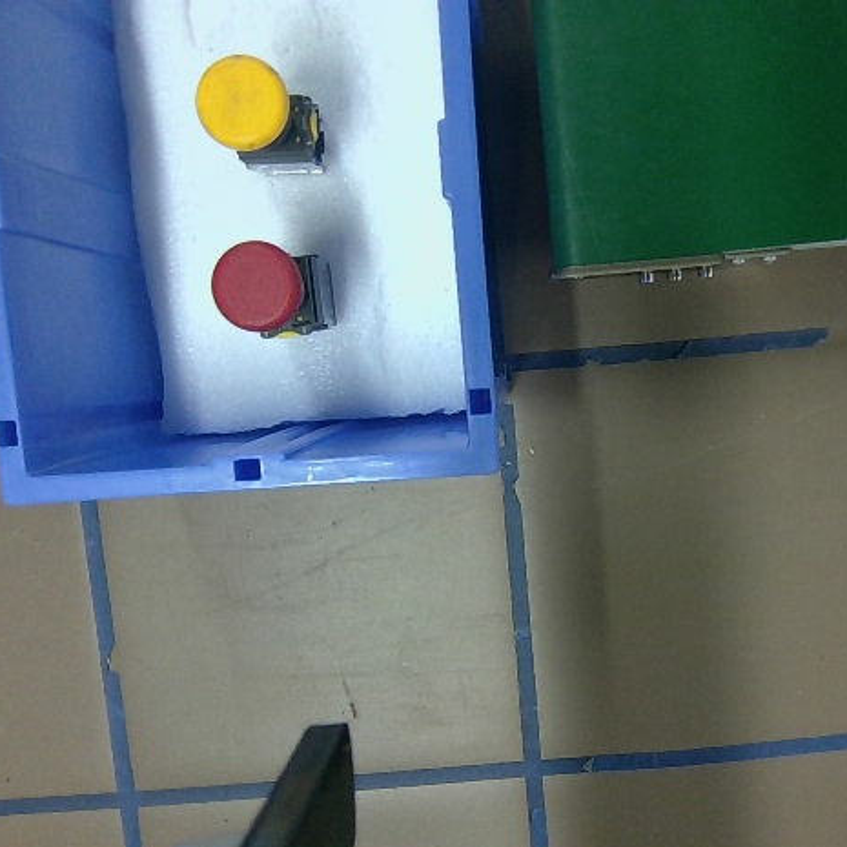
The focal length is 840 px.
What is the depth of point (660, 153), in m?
0.393
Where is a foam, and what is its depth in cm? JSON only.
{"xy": [361, 55], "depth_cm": 42.6}
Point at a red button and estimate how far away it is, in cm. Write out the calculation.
Position in the image: (255, 283)
Endpoints: (224, 254), (290, 319)
Span in the image = √((290 − 224)² + (319 − 254)²) = 93 px
Actual span ≈ 3.9 cm
Depth = focal length × actual span ÷ span in the image = 840 × 3.9 ÷ 93 = 35.2 cm
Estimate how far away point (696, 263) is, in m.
0.399
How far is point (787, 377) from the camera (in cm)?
47.9
